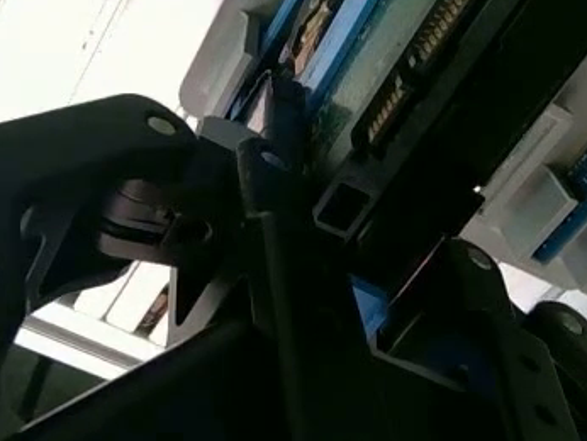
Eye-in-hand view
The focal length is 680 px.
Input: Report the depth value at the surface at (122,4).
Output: In camera coordinates, the surface at (122,4) has a depth of 24.5 centimetres.
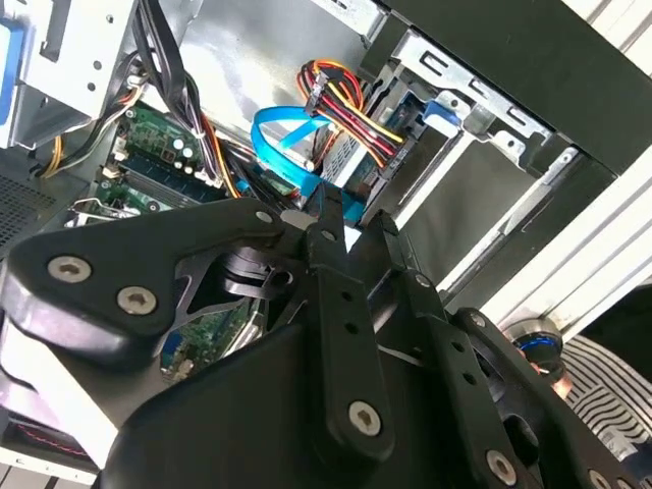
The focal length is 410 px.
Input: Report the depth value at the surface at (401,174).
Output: In camera coordinates, the surface at (401,174) has a depth of 20.7 centimetres.
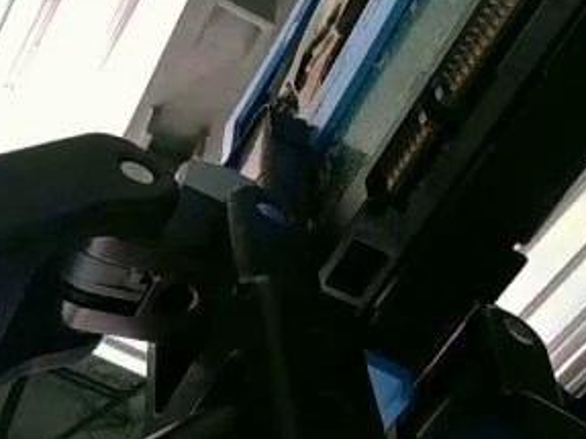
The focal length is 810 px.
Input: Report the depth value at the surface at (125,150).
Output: In camera coordinates, the surface at (125,150) has a depth of 11.3 centimetres.
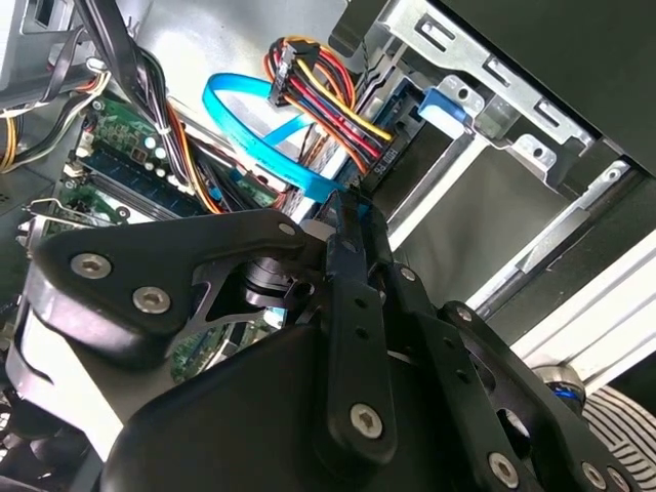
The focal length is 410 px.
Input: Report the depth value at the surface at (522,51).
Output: In camera coordinates, the surface at (522,51) has a depth of 11.5 centimetres.
